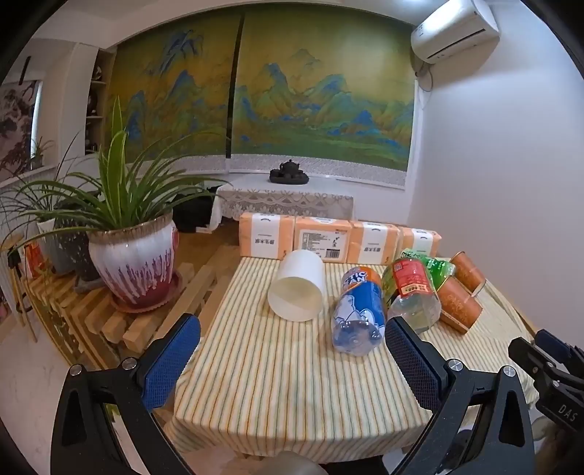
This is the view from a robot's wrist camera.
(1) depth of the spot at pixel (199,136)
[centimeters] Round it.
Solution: 159
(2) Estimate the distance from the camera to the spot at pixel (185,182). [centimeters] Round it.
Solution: 29
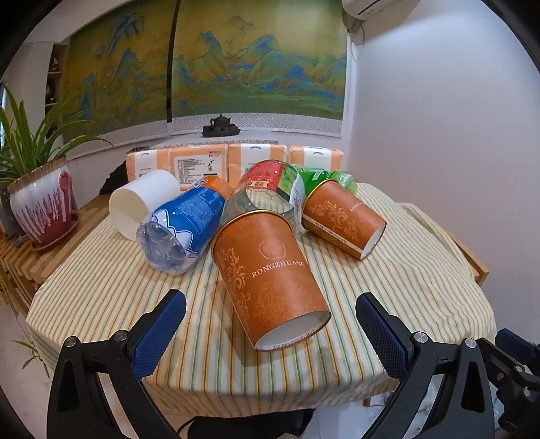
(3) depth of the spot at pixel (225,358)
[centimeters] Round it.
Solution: 12
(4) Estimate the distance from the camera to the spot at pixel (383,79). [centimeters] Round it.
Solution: 100
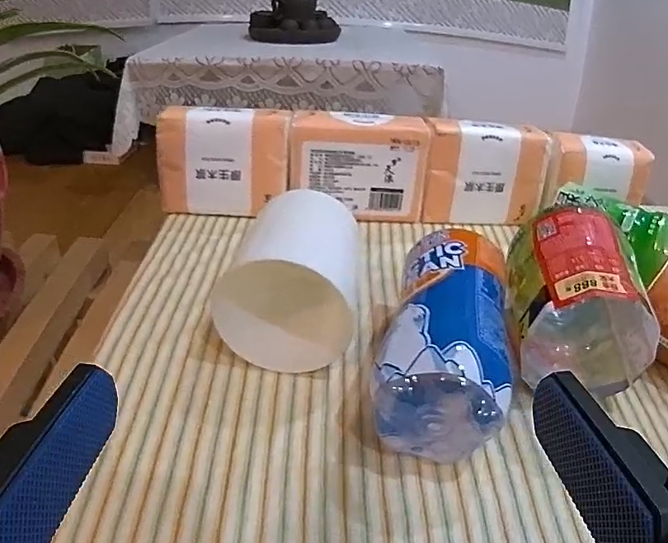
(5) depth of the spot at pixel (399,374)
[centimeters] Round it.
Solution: 21
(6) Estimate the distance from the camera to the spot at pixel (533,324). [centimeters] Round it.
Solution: 25
